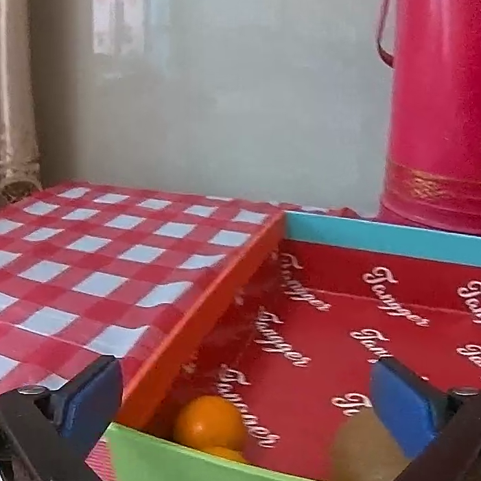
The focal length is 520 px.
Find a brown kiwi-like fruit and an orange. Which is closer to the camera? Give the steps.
Brown kiwi-like fruit: pixel (362, 451), depth ~ 16.9 cm
Orange: pixel (211, 423), depth ~ 19.5 cm
Compare the depths: 16.9 < 19.5
Closer to the camera: brown kiwi-like fruit
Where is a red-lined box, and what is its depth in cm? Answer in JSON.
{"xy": [407, 241], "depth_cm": 33.5}
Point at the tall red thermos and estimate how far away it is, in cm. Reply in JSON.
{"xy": [462, 56], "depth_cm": 35.3}
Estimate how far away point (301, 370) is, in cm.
27.6
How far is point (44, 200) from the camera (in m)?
0.557
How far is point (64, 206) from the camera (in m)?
0.534
